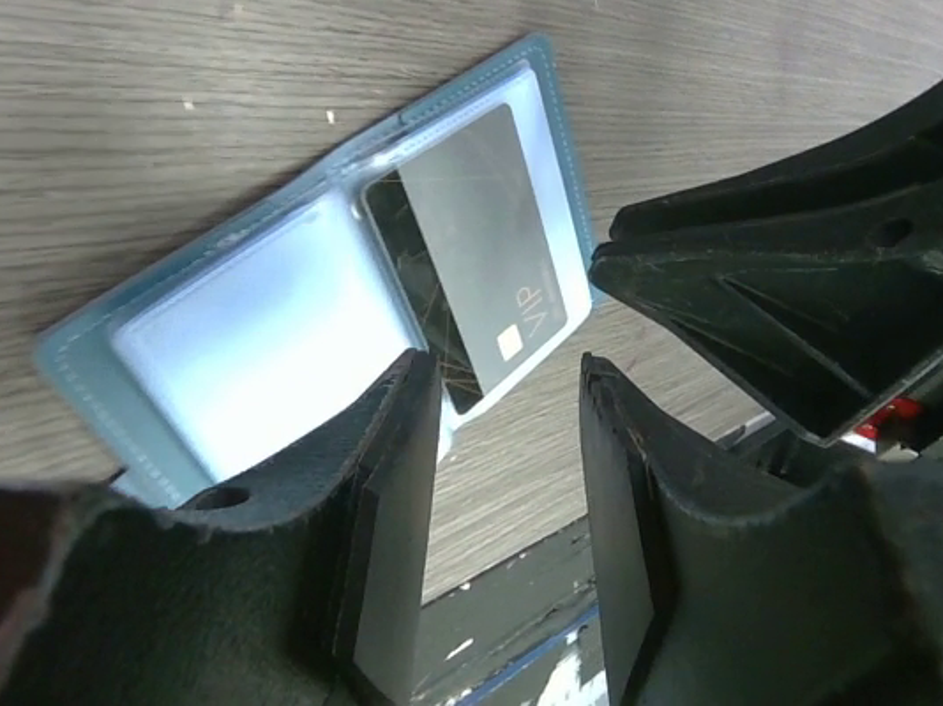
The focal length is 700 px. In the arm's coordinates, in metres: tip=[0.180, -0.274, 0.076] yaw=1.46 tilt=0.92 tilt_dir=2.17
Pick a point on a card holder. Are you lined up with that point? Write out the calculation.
Card holder: pixel (437, 233)
Spot straight below the gripper: (364, 308)
Gap right in the image ≈ 0.024 m
Gap up in the image ≈ 0.016 m
Image right, in the arm's axes = (cos(yaw), sin(yaw)) = (cos(1.46), sin(1.46)) = (0.111, 0.994)
Image up, in the arm's axes = (-sin(yaw), cos(yaw)) = (-0.994, 0.111)
Move = gap right × image right + gap up × image up = 0.024 × (0.111, 0.994) + 0.016 × (-0.994, 0.111) = (-0.013, 0.026) m
Target = tip + move = (0.180, -0.274) + (-0.013, 0.026) = (0.167, -0.248) m
Distance to move = √((-0.013)² + 0.026²) = 0.029 m
Lined up (within 0.02 m)? 0.029 ≥ 0.02, so no
